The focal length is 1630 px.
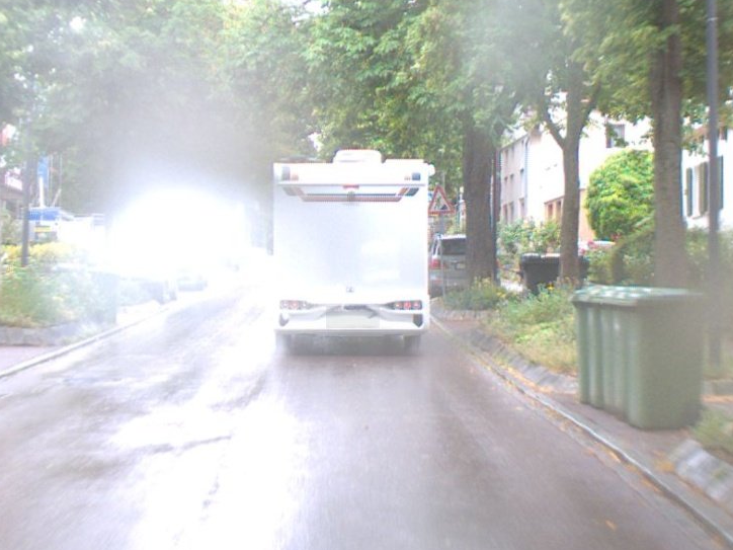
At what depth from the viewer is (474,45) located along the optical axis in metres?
26.2

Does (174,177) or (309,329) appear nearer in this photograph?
(309,329)

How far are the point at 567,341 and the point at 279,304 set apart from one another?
16.1 feet

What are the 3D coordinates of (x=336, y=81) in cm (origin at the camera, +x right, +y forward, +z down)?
(-61, 3364, -380)

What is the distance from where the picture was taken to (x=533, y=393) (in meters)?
17.2

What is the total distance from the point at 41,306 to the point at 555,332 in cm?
931

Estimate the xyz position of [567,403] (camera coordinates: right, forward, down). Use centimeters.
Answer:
(188, 1530, 114)

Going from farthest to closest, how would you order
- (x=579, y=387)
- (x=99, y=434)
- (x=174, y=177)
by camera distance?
1. (x=174, y=177)
2. (x=579, y=387)
3. (x=99, y=434)

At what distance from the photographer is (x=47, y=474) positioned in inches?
437

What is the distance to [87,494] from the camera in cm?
1008

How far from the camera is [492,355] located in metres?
23.0

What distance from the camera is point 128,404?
15630mm

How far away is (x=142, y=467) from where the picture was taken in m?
11.4

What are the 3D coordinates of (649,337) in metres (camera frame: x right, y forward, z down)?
(2.24, 12.91, 0.47)

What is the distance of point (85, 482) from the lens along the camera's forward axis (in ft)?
35.0

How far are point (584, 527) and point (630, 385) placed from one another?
15.5 feet

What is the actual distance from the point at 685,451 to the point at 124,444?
441 cm

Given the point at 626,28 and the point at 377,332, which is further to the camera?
the point at 377,332

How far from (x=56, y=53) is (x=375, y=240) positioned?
23.3 feet

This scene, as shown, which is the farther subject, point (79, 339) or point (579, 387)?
point (79, 339)

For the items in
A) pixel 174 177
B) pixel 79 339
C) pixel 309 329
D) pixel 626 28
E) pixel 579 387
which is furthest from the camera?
pixel 174 177

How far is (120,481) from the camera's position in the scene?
1069cm

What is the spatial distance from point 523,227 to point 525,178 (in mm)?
7960
